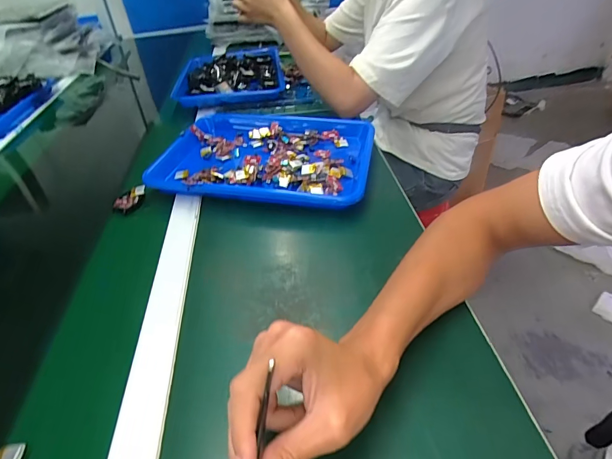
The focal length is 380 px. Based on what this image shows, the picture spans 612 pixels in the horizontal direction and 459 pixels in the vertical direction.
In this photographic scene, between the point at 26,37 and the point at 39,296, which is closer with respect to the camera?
the point at 26,37

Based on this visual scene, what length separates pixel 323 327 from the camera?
1.275ft

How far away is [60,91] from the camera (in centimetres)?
106.4

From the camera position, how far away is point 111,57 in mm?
1425

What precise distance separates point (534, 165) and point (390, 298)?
1862 millimetres

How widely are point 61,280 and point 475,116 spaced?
2.373m

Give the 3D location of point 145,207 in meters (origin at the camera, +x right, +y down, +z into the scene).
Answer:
(-0.249, -0.035, 0.583)

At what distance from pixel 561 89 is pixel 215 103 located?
2.312m

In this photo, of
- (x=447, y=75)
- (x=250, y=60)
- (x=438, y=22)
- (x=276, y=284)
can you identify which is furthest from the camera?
(x=250, y=60)

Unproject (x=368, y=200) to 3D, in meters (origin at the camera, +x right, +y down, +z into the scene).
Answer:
(0.089, -0.042, 0.556)

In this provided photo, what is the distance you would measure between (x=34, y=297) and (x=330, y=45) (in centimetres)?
211.9

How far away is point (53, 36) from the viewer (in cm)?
104.4

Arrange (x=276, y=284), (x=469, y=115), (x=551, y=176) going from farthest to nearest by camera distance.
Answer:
1. (x=469, y=115)
2. (x=276, y=284)
3. (x=551, y=176)

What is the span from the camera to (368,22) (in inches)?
36.42

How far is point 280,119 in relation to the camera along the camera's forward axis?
0.711m

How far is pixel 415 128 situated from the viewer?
2.996 feet

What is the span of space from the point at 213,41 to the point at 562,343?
1.407 metres

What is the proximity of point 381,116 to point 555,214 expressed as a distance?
2.378 feet

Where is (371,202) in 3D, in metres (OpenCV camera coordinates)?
(0.093, -0.038, 0.552)

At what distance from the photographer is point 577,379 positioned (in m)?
1.065

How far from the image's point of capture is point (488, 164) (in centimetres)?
176.4

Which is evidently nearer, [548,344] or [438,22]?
[438,22]

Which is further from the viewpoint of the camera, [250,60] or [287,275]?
[250,60]
